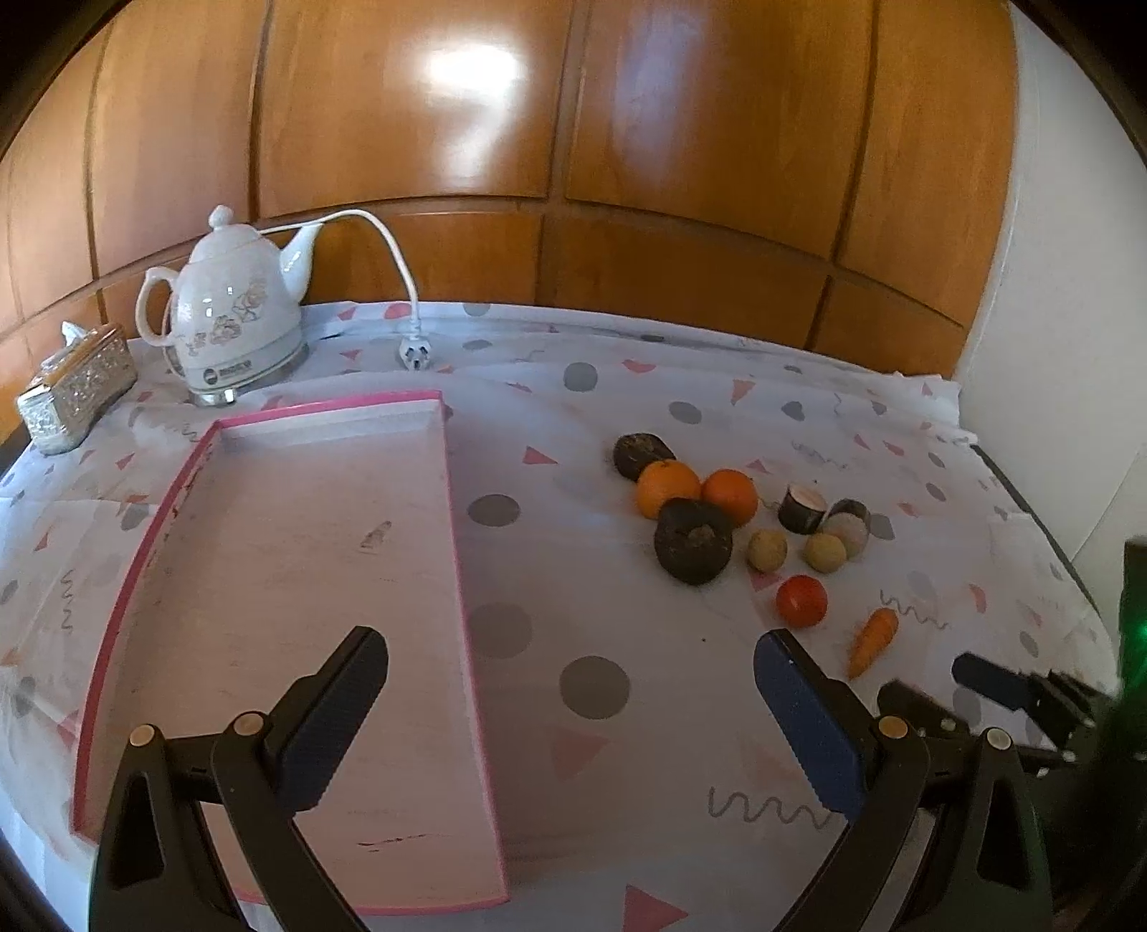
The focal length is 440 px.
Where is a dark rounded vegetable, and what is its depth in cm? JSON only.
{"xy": [695, 532], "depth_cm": 23.2}
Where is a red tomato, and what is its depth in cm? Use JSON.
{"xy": [802, 600], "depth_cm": 21.0}
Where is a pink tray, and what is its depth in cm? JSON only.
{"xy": [300, 525], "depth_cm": 22.4}
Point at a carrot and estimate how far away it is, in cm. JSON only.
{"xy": [878, 632], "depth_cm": 19.7}
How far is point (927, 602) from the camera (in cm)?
23.8
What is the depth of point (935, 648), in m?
0.20
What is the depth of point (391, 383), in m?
0.34
